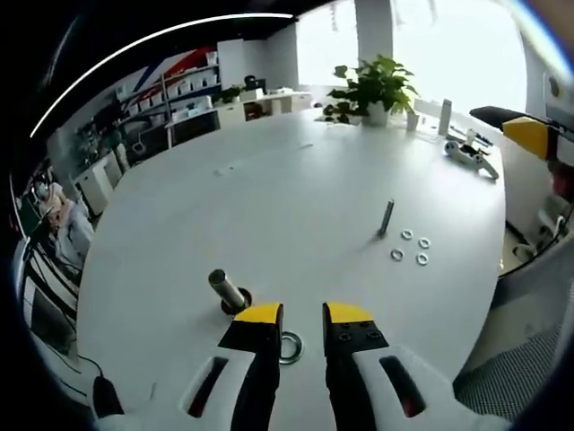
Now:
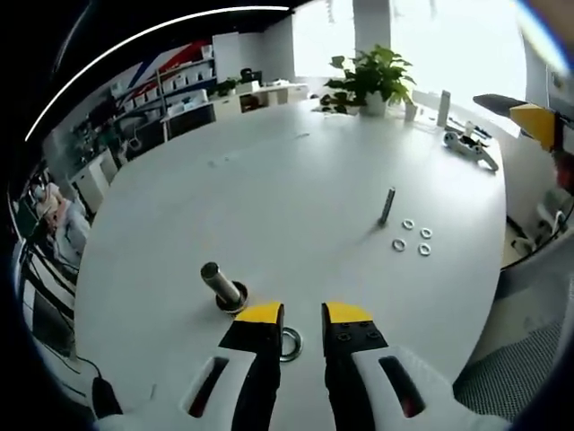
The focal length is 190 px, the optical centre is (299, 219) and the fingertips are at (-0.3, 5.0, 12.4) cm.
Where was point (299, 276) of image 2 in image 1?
[301, 283]
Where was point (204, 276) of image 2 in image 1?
[211, 281]
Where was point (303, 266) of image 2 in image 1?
[306, 273]
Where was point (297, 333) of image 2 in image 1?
[298, 337]
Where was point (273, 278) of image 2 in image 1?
[276, 285]
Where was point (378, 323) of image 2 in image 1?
[378, 324]
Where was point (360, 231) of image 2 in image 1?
[361, 240]
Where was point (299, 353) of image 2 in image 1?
[299, 356]
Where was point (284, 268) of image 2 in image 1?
[288, 276]
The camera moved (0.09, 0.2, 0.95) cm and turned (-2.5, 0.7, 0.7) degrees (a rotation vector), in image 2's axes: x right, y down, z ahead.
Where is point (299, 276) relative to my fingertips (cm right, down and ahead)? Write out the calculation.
Same point in image 1: (301, 283)
Lens distortion: small
Without the rotation = (301, 283) rotated by (2.5, -0.7, -0.7) degrees = (299, 274)
Parallax in y = 274 - 276 = -2 px, too small to triangulate
Estimated depth ≈ 20.2 cm
Right of the camera ≈ -0.1 cm
Down from the camera ≈ 6.2 cm
From the fingertips = (right, down, depth) - fingertips = (-0.1, 6.2, 20.2) - (-0.3, 5.0, 12.4) = (0.2, 1.2, 7.8) cm
Between the fingers? no
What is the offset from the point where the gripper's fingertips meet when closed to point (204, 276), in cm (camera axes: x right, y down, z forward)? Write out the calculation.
Same point in image 1: (211, 281)
Lens distortion: too large to triangulate
Estimated depth ≈ 13.5 cm
Right of the camera ≈ -7.8 cm
Down from the camera ≈ 4.6 cm
From the fingertips = (right, down, depth) - fingertips = (-7.8, 4.6, 13.5) - (-0.3, 5.0, 12.4) = (-7.5, -0.4, 1.1) cm
Between the fingers? no
